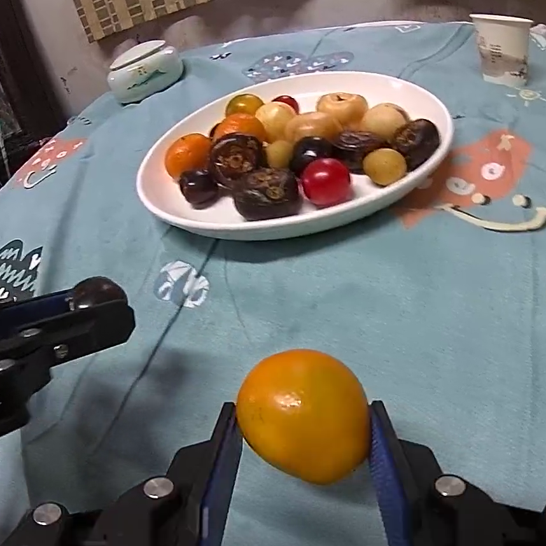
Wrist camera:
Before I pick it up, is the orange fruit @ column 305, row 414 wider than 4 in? No
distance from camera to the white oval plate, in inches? Roughly 8.1 in
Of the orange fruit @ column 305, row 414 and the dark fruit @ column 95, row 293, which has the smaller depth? The orange fruit
